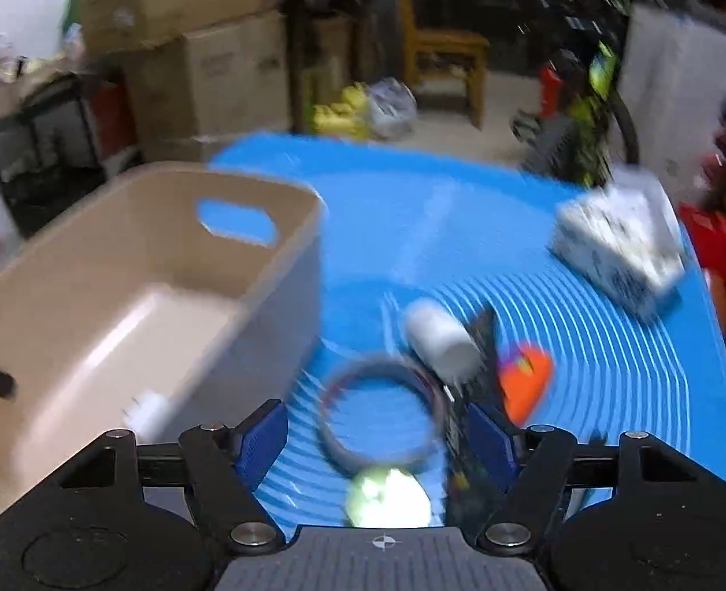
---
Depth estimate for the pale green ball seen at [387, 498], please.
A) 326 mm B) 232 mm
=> B
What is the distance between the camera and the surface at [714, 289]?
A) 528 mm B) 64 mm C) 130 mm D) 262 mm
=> A
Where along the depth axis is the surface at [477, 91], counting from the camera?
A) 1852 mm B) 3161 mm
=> A
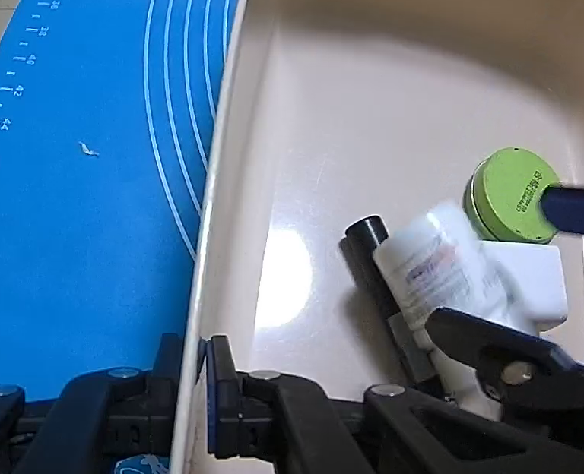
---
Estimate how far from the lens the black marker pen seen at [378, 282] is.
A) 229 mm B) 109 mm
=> A
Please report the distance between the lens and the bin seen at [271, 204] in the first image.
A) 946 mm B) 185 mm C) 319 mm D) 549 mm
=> C
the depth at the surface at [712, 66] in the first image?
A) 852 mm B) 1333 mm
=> A
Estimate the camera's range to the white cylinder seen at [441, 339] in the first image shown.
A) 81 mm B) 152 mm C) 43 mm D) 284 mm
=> D
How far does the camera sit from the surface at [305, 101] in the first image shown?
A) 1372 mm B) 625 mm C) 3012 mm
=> A
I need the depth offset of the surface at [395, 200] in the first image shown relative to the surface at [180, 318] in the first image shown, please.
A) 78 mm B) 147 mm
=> B
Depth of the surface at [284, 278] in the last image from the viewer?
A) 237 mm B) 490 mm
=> A
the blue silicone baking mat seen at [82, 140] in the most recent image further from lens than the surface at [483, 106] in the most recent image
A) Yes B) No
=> B
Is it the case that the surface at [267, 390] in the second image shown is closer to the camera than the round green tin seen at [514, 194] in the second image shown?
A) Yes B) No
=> A
